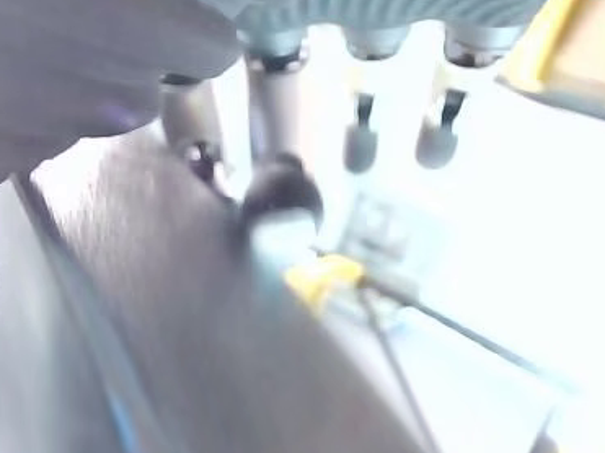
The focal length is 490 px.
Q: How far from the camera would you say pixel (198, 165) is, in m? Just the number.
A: 0.109
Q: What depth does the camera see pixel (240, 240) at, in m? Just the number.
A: 0.090
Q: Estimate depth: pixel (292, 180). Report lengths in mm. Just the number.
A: 99
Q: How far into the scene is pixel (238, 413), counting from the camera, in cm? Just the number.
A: 7.0
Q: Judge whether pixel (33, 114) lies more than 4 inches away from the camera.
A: No
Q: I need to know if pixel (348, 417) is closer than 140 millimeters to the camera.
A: Yes
